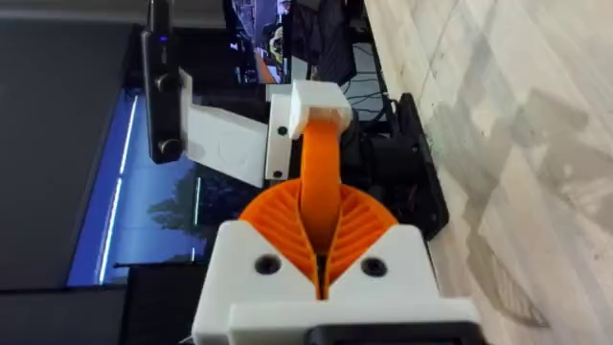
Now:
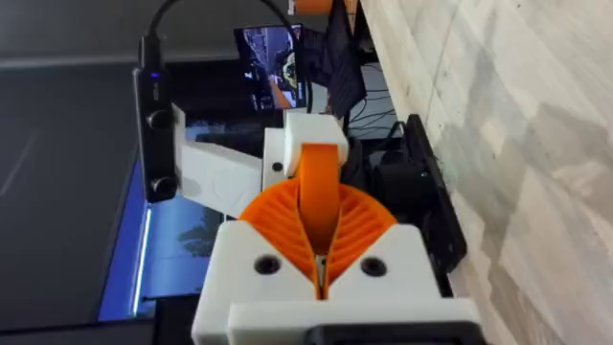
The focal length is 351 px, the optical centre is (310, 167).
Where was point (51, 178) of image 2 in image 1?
[18, 139]
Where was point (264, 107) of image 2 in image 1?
[248, 81]
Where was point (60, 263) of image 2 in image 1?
[28, 226]
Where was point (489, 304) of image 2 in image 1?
[466, 267]
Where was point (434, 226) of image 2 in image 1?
[419, 198]
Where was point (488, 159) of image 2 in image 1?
[476, 136]
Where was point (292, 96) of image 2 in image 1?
[277, 71]
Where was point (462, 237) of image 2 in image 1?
[445, 208]
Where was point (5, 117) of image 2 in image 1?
out of view
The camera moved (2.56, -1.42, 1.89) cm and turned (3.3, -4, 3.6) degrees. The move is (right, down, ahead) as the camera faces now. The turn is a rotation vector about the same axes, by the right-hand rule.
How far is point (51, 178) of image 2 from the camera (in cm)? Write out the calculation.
In image 1: (18, 139)
Lens distortion: small
Corrected for the turn = (18, 139) rotated by (-3.3, 4, -3.6) degrees = (57, 177)
Shift in x = 57 - 51 = 6 px, too small to triangulate
Estimated depth ~ 239.9 cm
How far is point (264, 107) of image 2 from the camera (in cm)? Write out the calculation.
In image 1: (248, 81)
Lens distortion: small
Corrected for the turn = (248, 81) rotated by (-3.3, 4, -3.6) degrees = (269, 106)
Shift in x = 269 - 264 = 5 px, too small to triangulate
Estimated depth ~ 213.0 cm
